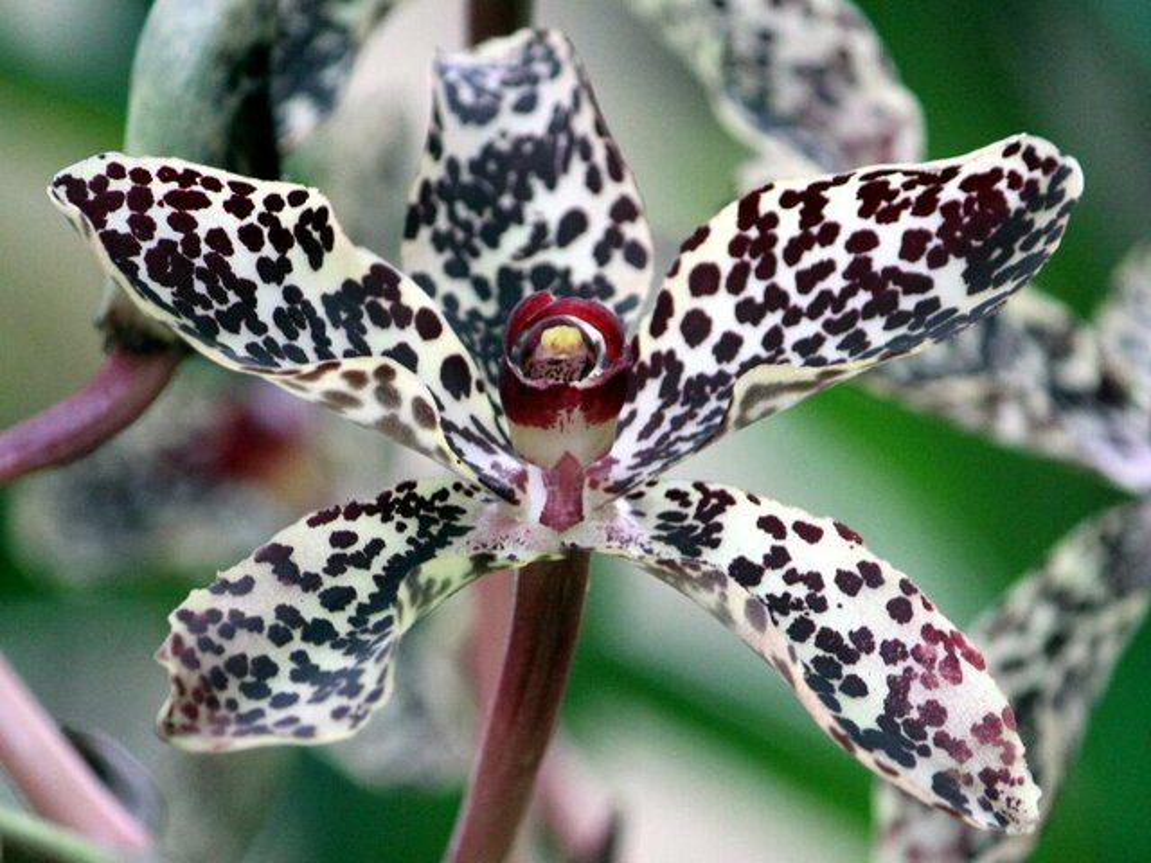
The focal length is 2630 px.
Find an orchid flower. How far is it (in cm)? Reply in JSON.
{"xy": [576, 405], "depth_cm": 20.4}
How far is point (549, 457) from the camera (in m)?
0.21
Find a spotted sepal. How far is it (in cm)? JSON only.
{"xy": [831, 286], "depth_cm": 20.2}
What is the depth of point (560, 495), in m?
0.20
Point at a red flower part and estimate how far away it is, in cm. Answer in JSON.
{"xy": [563, 378], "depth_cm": 20.8}
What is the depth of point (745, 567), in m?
0.20
